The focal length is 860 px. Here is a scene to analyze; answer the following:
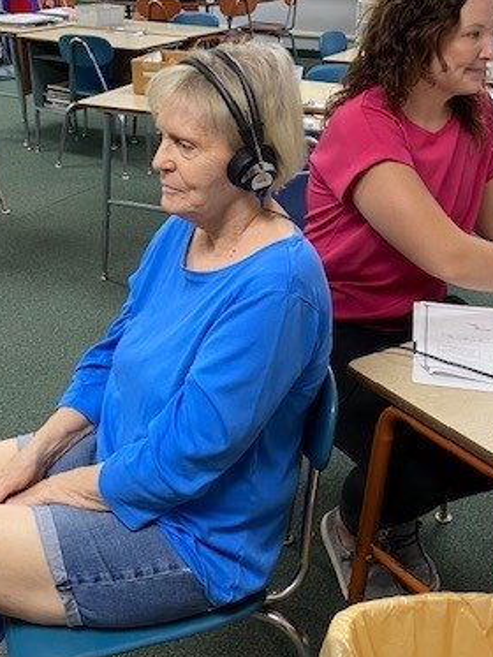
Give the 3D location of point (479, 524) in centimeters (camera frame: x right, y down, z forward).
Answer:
(57, 47, 215)

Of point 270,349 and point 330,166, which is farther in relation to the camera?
point 330,166

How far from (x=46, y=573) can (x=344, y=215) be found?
2.86ft

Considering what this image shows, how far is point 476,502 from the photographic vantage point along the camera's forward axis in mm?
2229

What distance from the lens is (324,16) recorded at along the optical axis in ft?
26.5

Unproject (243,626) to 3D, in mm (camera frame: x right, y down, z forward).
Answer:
(-6, 615, 1850)

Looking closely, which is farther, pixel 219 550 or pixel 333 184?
pixel 333 184

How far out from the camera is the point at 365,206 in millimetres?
1590

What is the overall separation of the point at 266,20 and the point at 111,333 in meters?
7.48

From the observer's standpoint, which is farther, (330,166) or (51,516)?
(330,166)

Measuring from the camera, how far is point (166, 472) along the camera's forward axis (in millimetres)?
1203

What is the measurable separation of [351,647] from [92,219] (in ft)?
11.1

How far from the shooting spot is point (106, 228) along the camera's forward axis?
11.3 feet

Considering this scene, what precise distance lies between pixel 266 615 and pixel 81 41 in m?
3.88

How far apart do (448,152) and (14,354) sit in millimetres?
1783

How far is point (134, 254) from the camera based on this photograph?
3776 millimetres

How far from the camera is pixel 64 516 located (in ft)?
4.15

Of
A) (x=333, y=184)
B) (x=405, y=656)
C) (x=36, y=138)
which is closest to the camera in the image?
(x=405, y=656)

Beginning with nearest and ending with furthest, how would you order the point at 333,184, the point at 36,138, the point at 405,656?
the point at 405,656 → the point at 333,184 → the point at 36,138

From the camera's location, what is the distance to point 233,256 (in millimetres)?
1268

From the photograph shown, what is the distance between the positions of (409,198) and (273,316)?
0.51 metres

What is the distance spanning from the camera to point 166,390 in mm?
1266

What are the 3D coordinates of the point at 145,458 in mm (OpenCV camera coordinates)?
(-142, 181, 1221)
